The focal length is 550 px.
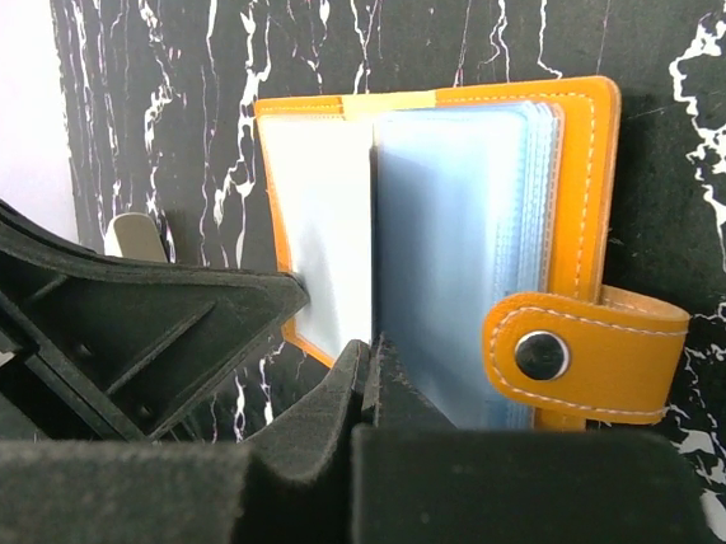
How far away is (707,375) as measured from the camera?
4.32 inches

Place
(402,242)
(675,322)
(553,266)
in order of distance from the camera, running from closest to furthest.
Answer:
(675,322)
(553,266)
(402,242)

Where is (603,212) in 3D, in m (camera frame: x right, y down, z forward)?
(0.049, -0.012, 0.109)

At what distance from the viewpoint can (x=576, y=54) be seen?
0.122 metres

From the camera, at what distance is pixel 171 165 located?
1.116ft

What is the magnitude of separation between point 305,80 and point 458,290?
111mm

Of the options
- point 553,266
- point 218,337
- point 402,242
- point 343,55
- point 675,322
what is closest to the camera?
point 675,322

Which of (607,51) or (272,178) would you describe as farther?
(272,178)

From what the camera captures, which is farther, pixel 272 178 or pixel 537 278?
pixel 272 178

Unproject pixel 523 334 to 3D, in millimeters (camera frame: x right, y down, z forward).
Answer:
(33, 13, 110)

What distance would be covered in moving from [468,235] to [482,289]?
0.045 feet

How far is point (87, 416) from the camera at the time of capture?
0.181 metres

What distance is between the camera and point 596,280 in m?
0.114

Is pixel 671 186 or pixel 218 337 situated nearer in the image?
pixel 671 186

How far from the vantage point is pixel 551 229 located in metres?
0.118

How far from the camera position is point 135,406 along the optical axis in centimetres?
19.6

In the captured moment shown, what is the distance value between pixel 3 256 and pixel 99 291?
0.029 metres

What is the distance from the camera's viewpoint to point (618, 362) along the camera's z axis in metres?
0.104

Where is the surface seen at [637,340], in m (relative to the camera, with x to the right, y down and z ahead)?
(0.053, 0.013, 0.102)

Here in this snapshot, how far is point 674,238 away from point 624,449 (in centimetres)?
9.5

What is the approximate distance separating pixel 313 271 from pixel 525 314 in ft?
0.374

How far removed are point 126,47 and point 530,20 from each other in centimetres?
31.9

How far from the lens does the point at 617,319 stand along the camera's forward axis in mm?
103
